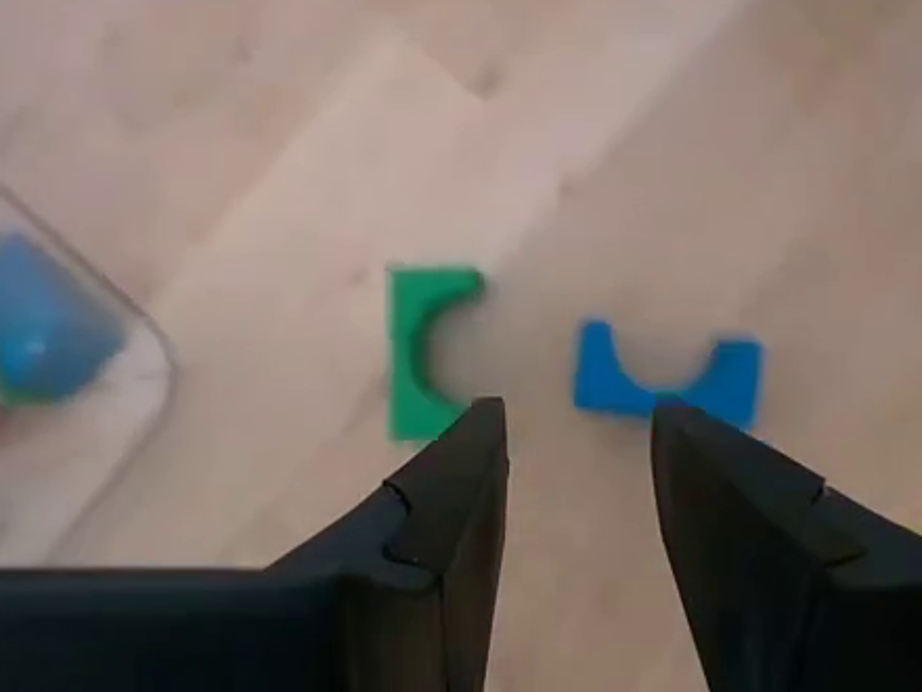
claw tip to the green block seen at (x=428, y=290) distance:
0.129 m
